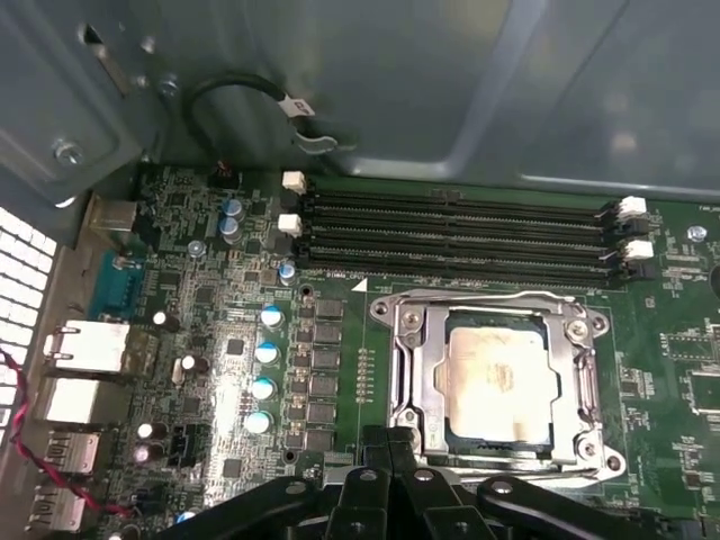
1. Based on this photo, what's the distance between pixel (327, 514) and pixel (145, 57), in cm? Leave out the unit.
15
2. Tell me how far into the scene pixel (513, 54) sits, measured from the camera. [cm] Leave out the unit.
14
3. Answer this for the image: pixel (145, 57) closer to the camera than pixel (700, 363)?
yep
